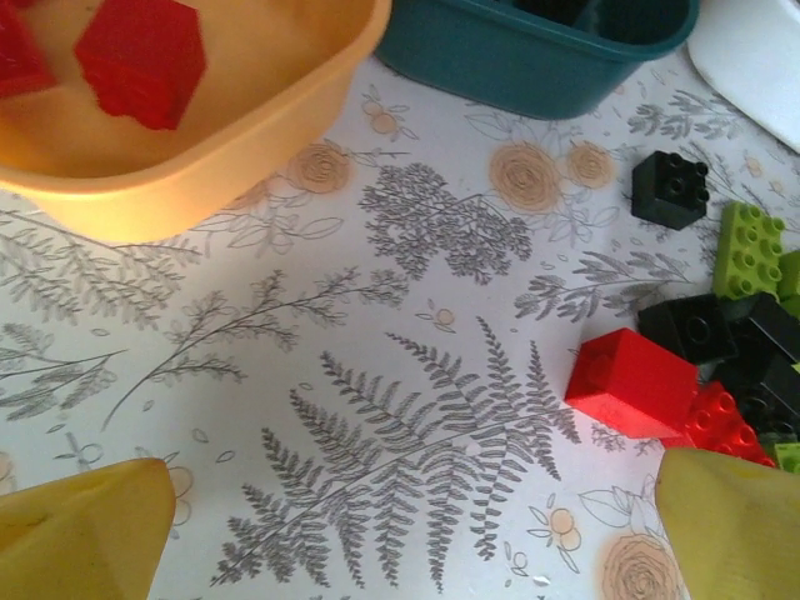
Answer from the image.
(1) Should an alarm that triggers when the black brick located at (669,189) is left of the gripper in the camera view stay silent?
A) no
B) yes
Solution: B
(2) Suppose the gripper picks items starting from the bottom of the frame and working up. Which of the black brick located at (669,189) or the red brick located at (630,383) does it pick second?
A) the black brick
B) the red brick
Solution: A
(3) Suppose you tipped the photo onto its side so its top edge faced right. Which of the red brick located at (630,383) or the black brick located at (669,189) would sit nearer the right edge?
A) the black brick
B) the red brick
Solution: A
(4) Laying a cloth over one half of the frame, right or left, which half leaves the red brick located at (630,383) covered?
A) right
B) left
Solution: A
